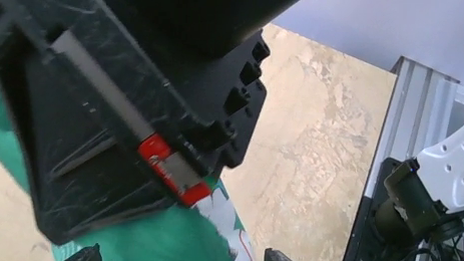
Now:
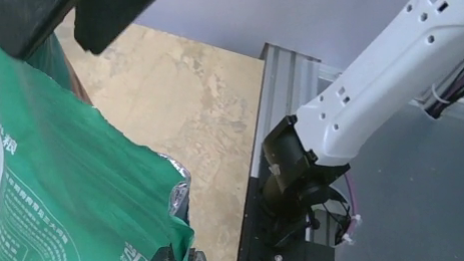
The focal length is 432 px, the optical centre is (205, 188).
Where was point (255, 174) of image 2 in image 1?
[369, 193]
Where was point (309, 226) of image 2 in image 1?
[419, 257]
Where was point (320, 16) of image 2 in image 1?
out of view
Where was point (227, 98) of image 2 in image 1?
[352, 111]
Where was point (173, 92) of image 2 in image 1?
[297, 97]
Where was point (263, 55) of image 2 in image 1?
[395, 69]
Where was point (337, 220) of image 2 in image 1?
[451, 258]
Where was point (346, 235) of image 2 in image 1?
out of view
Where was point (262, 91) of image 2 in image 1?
[389, 108]
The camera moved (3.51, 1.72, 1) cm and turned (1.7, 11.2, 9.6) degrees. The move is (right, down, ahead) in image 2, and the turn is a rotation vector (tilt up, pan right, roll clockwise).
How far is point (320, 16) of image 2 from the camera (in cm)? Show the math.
Match in image 1: out of view, so can't triangulate
Depth by eye ≈ 66.7 cm
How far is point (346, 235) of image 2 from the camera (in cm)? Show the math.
Match in image 1: out of view, so can't triangulate
Depth by eye ≈ 57.1 cm
